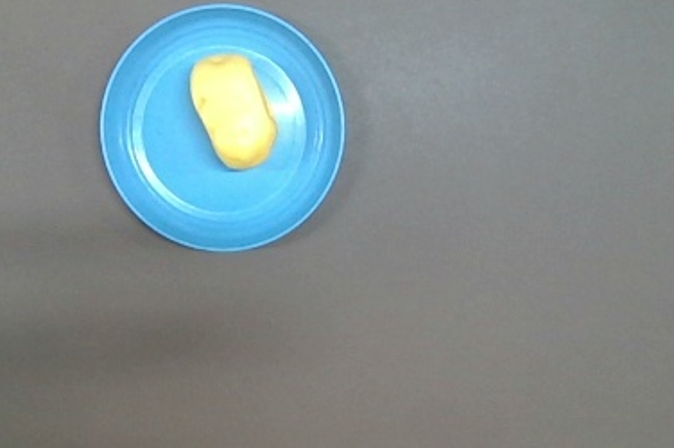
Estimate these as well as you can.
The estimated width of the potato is 51 mm.
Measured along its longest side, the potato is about 91 mm.
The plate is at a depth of 573 mm.
